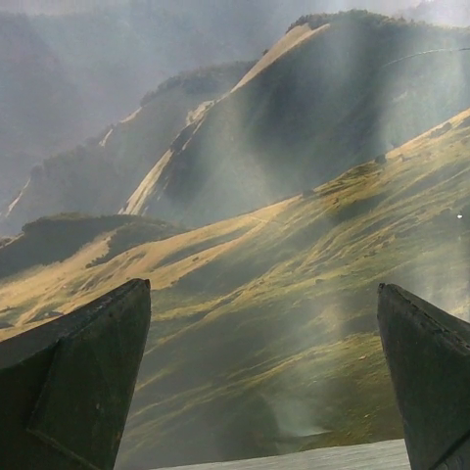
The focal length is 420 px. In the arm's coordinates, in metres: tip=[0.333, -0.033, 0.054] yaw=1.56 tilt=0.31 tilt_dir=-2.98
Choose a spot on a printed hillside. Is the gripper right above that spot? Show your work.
Printed hillside: at (366, 75)
Going straight down, the gripper lands at: (269, 232)
Gap right in the picture ~ 0.032 m
Gap up in the picture ~ 0.065 m
Picture right, in the arm's axes = (cos(yaw), sin(yaw)) = (cos(1.56), sin(1.56)) = (0.011, 1.000)
Picture up, in the arm's axes = (-sin(yaw), cos(yaw)) = (-1.000, 0.011)
Move = gap right * picture right + gap up * picture up = 0.032 * (0.011, 1.000) + 0.065 * (-1.000, 0.011) = (-0.065, 0.033) m
Goal = tip + move = (0.333, -0.033) + (-0.065, 0.033) = (0.268, 0.000) m
Length of the move = sqrt((-0.065)**2 + 0.033**2) = 0.073 m
Lined up (within 0.02 m)? 0.073 >= 0.02, so no
